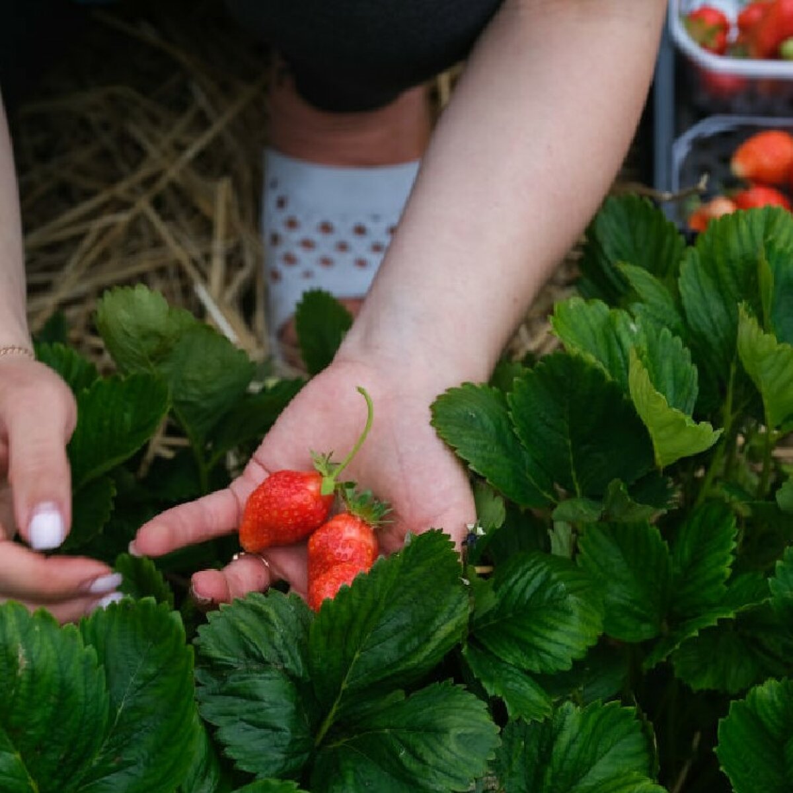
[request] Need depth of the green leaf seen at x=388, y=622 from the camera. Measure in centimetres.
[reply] 58.9 cm
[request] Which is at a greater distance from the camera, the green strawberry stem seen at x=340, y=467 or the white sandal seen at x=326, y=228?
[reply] the white sandal
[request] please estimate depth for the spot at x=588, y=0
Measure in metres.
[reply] 0.790 m
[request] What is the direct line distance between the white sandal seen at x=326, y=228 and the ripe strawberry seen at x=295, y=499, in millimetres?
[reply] 470 mm
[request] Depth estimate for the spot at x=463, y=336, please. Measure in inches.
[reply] 29.3 in
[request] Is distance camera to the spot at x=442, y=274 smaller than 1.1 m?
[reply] yes
